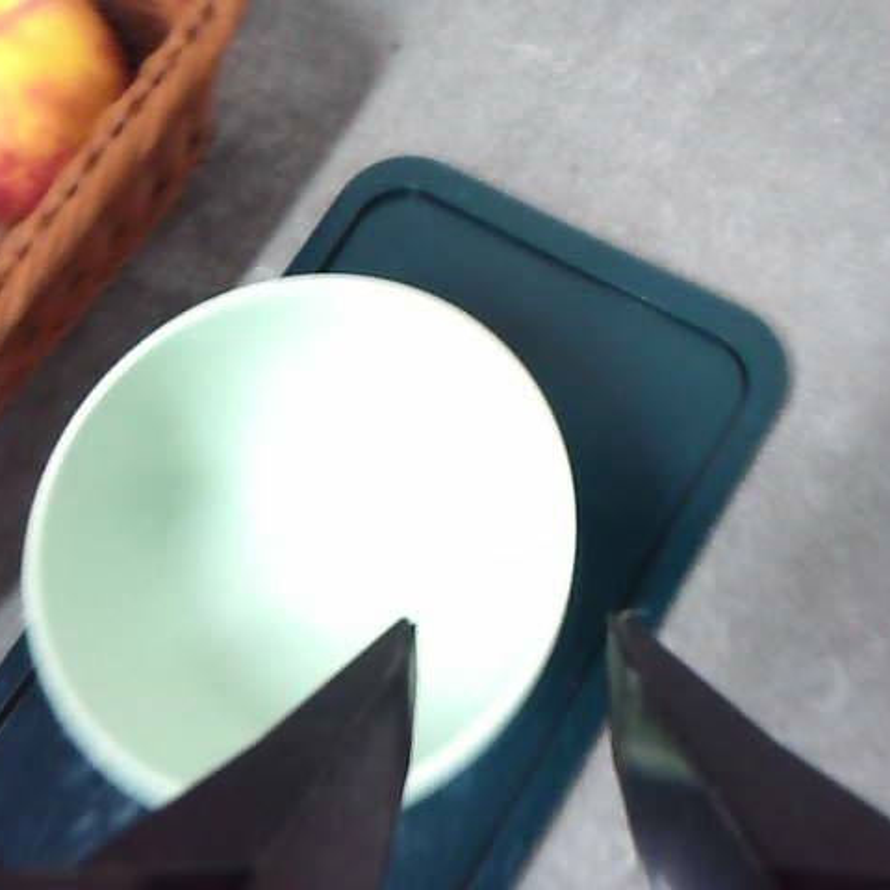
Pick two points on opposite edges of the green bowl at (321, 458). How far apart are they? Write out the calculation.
Real size ~ 13.1 cm
Opposite edges: (26, 543), (574, 535)
Size in the image = sqrt((574 - 26)**2 + (543 - 535)**2) = 548 px
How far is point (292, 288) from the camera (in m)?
0.216
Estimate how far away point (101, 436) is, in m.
0.214
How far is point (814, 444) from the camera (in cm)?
25.5
